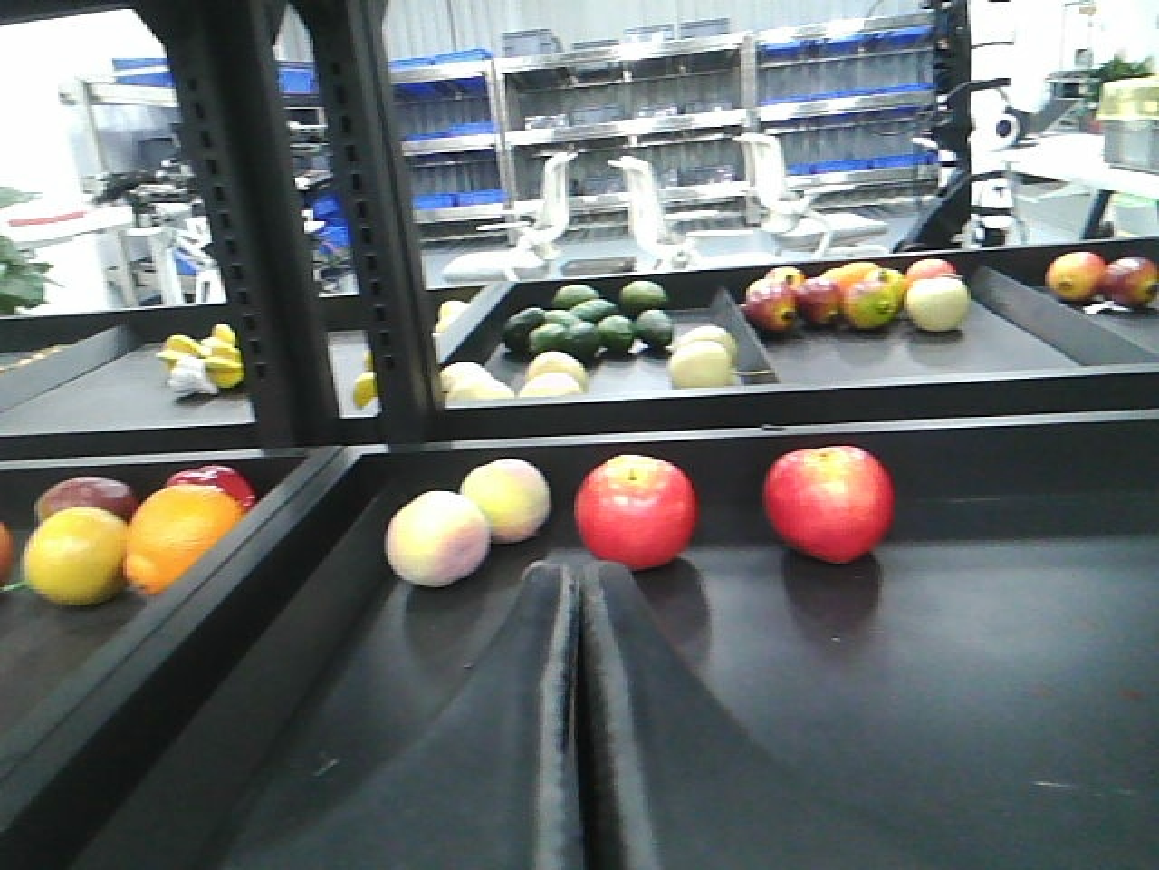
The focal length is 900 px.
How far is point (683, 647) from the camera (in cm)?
62.8
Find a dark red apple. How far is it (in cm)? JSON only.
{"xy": [1129, 281], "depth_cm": 129.8}
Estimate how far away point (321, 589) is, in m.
0.719
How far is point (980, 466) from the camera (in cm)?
79.5
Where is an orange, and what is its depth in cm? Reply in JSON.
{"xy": [183, 517], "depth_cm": 74.5}
